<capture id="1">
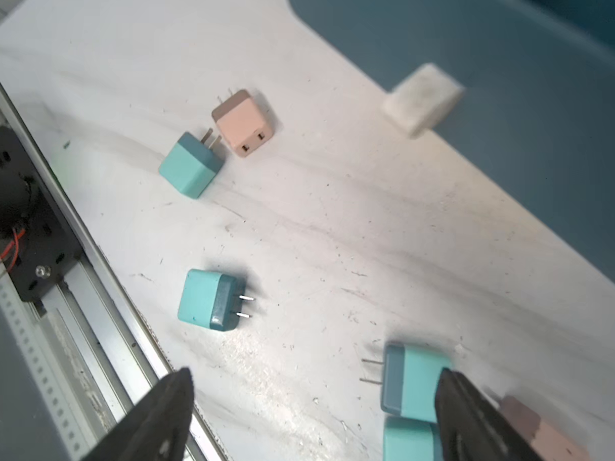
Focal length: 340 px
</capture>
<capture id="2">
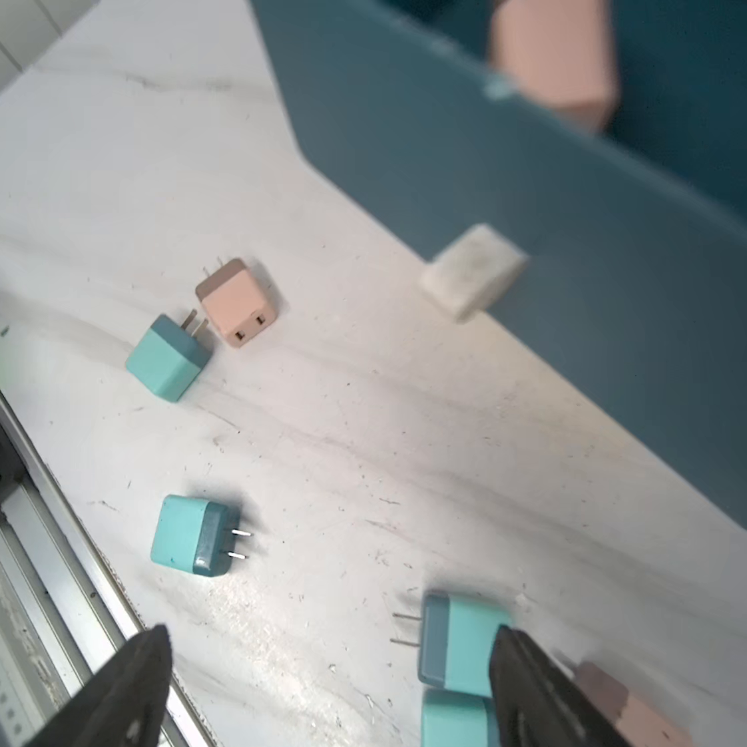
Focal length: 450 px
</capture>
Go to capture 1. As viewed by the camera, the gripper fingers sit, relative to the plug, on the right.
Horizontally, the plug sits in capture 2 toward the left.
